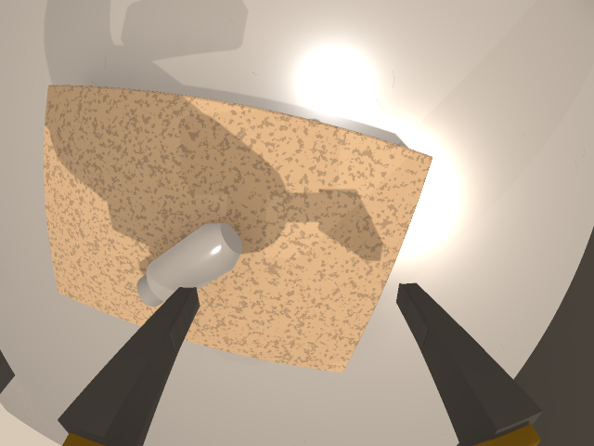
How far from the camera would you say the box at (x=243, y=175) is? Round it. about 0.12 meters
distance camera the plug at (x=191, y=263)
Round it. about 0.11 meters
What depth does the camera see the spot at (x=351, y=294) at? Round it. about 0.14 meters
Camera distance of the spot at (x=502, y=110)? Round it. about 0.13 meters
